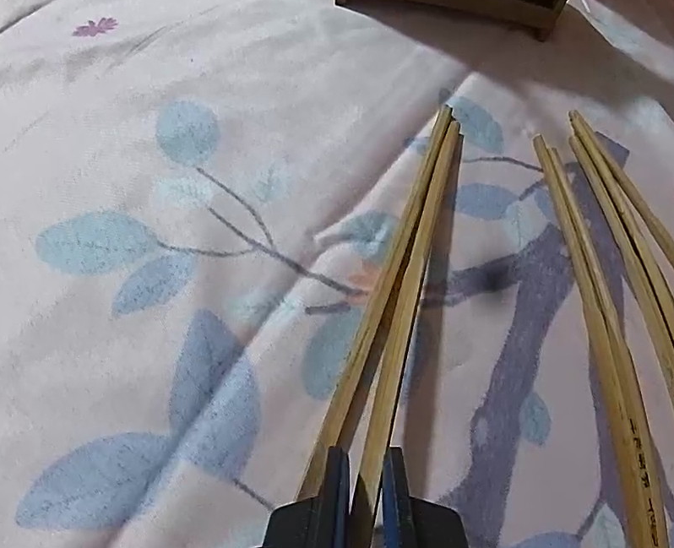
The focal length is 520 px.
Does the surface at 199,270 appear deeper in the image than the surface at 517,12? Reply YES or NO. NO
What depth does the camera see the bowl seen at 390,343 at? no bowl visible
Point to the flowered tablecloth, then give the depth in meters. 25,139, 0.194 m
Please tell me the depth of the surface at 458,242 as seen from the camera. 0.196 m
